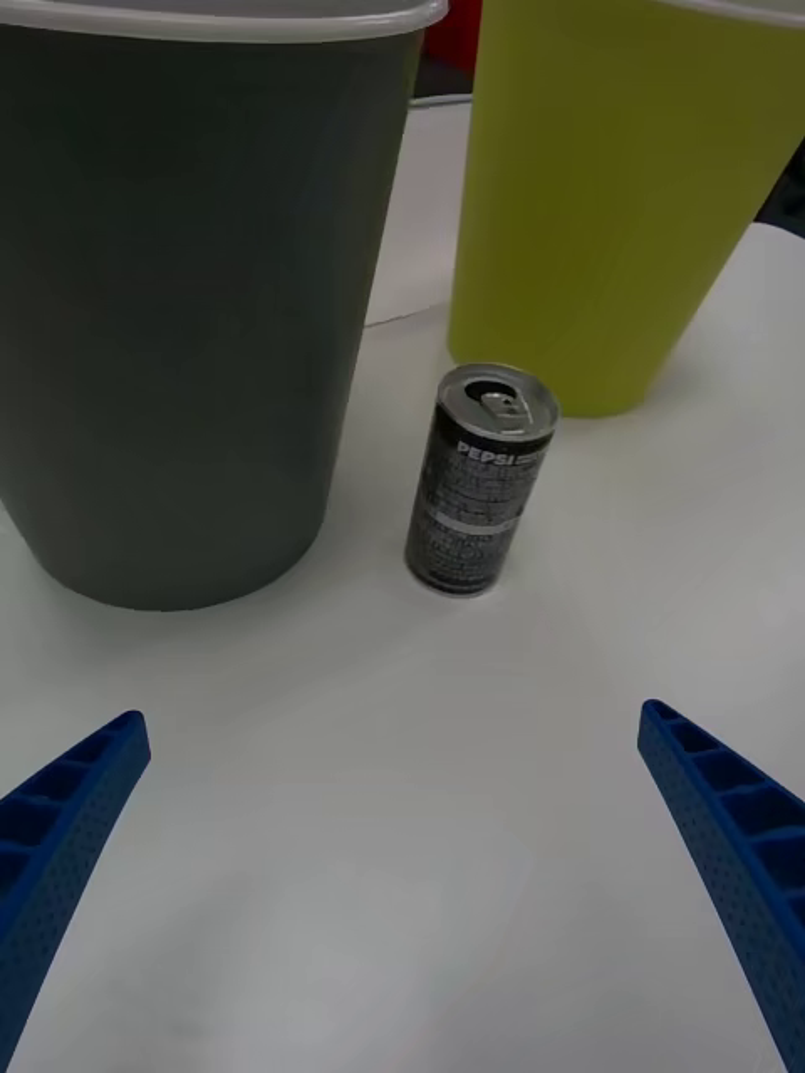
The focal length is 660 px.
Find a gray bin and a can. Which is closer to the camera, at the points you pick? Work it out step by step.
Gray bin: pixel (188, 259), depth: about 18.0 cm
Can: pixel (487, 445), depth: about 26.3 cm
Depths: 18.0 < 26.3
Closer to the camera: gray bin
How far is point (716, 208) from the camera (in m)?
0.342
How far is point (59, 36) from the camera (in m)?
0.136
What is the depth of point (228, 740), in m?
0.269
